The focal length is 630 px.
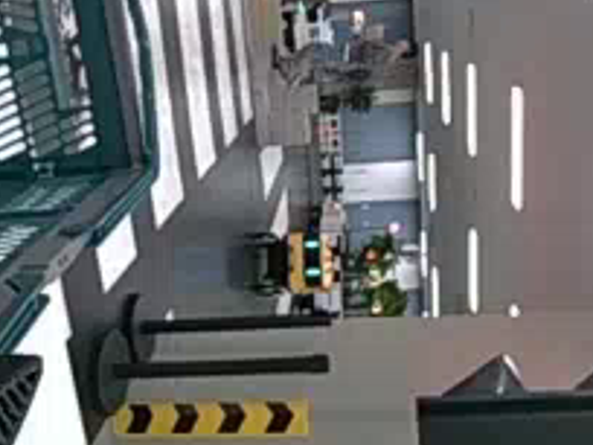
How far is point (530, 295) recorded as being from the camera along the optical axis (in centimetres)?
628.3

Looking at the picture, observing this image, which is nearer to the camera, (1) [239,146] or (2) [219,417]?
(2) [219,417]

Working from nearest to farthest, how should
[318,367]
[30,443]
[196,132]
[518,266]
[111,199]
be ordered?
1. [111,199]
2. [30,443]
3. [318,367]
4. [196,132]
5. [518,266]

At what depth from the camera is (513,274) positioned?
690.6 cm

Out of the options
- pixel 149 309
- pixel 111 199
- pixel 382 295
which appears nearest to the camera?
pixel 111 199

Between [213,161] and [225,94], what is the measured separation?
75.8 cm

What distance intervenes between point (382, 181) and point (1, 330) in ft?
38.012

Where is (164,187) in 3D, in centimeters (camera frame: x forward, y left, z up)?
(340.4, 72.0, 19.4)

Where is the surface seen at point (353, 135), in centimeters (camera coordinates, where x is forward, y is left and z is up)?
(1161.7, -103.7, 162.8)

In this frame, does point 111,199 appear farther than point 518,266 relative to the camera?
No

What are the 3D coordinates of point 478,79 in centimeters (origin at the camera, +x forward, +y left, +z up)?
(804.4, -232.7, 184.1)

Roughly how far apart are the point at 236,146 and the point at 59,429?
4.899 metres

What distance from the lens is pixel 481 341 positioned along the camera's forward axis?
296.7 cm

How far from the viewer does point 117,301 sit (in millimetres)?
2691

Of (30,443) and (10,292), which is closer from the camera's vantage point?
(10,292)

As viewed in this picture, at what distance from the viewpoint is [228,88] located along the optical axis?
202.46 inches

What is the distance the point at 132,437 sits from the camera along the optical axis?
2629mm

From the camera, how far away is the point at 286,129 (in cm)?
671.3

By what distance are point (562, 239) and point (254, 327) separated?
3337 millimetres

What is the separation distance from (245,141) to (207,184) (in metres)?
1.602

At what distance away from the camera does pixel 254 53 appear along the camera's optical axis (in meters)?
6.555

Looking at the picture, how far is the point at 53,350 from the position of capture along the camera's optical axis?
0.602 meters

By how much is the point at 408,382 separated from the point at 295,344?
25.90 inches
